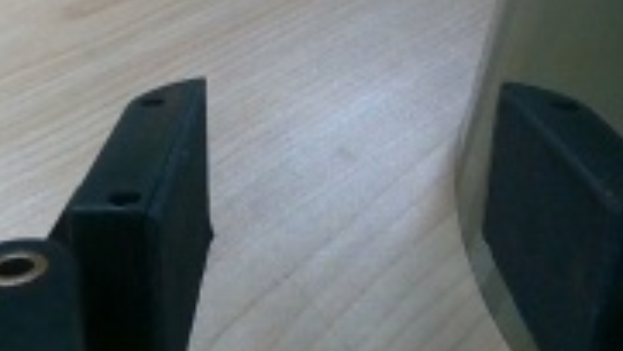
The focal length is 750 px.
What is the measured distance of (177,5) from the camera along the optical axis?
0.224 metres

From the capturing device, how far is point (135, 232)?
0.243 feet

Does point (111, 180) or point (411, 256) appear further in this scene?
point (411, 256)

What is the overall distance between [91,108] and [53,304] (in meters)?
0.145

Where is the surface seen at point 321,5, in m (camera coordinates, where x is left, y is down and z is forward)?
(-0.003, -0.053, 0.230)

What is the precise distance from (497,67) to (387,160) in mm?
52

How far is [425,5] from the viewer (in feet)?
0.766

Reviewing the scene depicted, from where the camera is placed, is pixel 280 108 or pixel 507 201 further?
pixel 280 108

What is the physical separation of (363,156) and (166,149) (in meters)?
0.119

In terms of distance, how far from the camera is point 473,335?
180 millimetres

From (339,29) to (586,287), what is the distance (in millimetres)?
155

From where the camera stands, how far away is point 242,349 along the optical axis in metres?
0.173

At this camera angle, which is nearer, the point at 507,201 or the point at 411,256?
the point at 507,201

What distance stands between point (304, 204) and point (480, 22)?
0.281 feet

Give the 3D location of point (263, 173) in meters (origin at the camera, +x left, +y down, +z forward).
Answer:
(0.013, -0.001, 0.197)

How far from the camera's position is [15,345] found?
6.1 centimetres

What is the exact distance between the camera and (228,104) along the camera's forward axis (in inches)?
8.17

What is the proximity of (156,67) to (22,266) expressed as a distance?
0.146 metres

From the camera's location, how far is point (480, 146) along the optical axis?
0.177 m

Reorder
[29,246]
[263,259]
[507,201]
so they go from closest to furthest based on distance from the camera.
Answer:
1. [29,246]
2. [507,201]
3. [263,259]

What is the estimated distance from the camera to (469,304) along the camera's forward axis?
18.4 cm

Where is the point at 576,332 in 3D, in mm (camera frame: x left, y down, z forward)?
(-29, 17, 85)

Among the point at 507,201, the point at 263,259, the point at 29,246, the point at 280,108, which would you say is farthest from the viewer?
the point at 280,108
